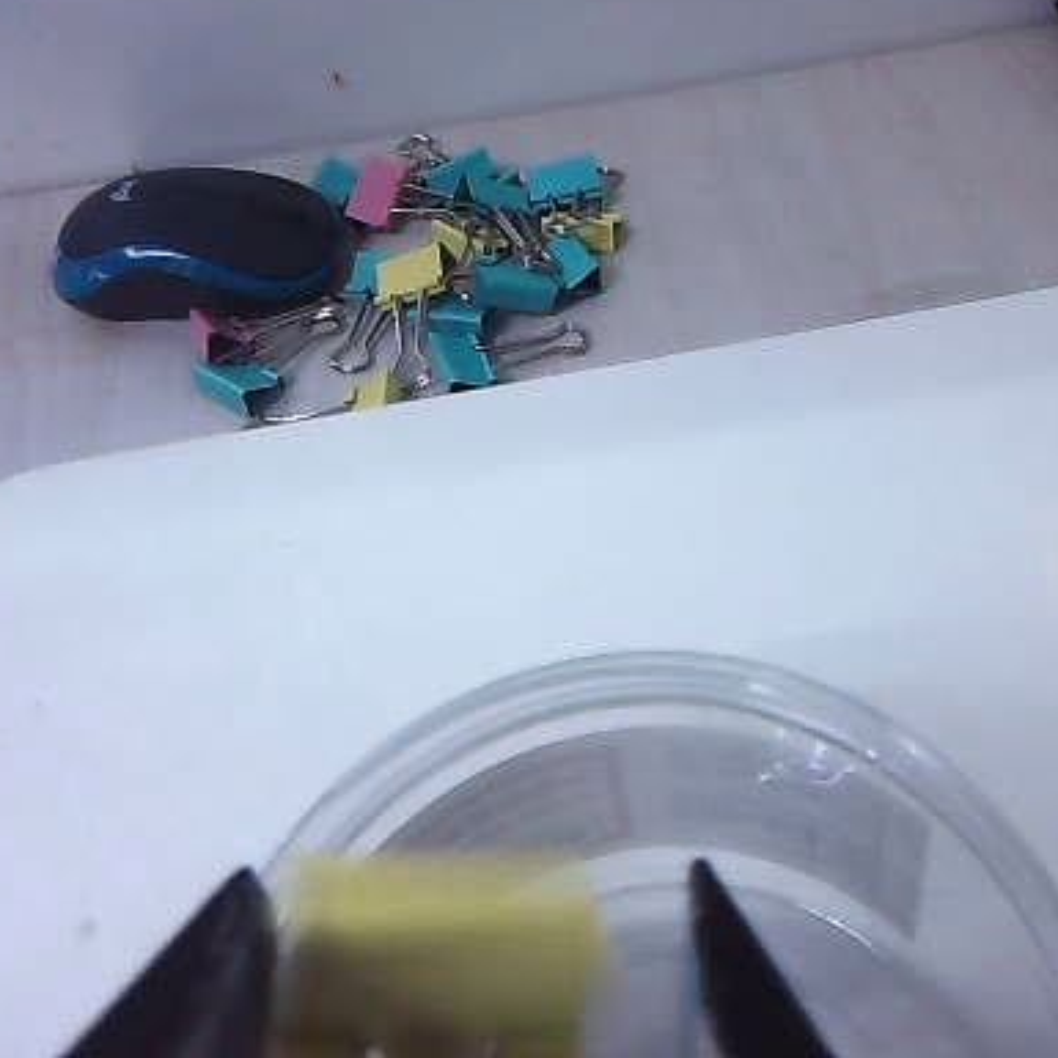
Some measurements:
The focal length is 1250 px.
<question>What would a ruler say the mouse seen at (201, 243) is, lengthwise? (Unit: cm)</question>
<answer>9.9 cm</answer>
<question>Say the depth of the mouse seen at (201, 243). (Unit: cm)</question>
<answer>41.0 cm</answer>
